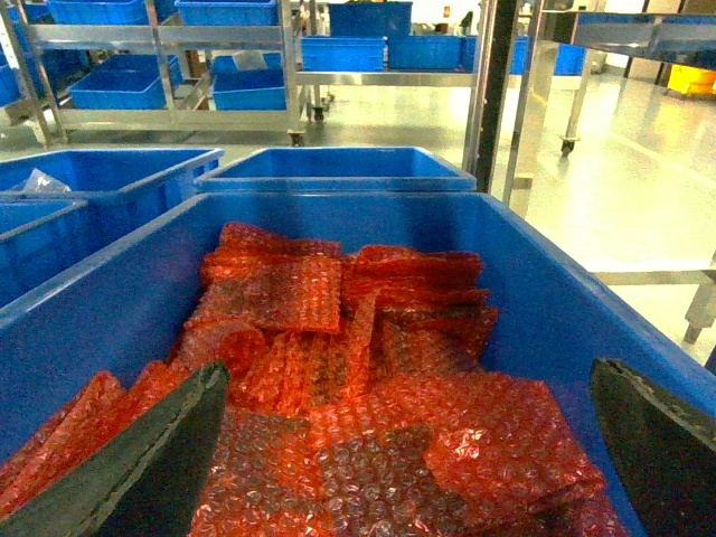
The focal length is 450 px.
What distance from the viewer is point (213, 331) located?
14.04 inches

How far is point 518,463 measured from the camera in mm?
227

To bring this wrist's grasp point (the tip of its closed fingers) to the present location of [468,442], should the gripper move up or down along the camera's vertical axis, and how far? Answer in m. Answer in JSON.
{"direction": "down", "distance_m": 0.065}

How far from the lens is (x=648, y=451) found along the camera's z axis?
8.2 centimetres

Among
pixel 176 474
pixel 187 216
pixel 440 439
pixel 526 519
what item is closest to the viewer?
pixel 176 474

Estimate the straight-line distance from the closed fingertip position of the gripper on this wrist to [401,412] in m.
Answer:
0.18

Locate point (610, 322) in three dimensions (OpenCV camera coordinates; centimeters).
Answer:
(13.2, 2.4, 24.0)

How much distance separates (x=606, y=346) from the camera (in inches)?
9.54

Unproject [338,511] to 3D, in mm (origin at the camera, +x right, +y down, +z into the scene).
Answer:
(-13, 111, 212)

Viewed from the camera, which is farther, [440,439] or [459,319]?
[459,319]

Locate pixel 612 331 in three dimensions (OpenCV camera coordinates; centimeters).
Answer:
(13.1, 2.8, 23.7)

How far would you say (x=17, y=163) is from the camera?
2.650 feet

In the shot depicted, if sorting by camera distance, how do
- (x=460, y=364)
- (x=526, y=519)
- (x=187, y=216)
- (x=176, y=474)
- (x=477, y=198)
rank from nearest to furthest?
(x=176, y=474) < (x=526, y=519) < (x=460, y=364) < (x=187, y=216) < (x=477, y=198)

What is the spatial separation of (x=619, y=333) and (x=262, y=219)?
408 mm

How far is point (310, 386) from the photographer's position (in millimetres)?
322

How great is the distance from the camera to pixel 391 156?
37.75 inches

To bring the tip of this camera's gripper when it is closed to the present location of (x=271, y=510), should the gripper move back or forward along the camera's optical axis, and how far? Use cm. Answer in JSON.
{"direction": "forward", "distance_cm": 10.9}

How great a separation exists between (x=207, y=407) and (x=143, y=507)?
21 millimetres

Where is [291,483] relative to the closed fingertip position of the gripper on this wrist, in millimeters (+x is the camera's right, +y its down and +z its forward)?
(-47, 83, 128)

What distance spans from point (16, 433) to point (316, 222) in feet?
1.19

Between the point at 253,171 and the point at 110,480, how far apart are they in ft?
2.58

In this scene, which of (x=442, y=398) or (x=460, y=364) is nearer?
(x=442, y=398)

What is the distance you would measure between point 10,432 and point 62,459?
0.101 feet

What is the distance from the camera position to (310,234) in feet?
1.78

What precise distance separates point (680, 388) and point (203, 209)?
452mm

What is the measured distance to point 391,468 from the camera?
0.24 meters

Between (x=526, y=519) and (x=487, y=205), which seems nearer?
(x=526, y=519)
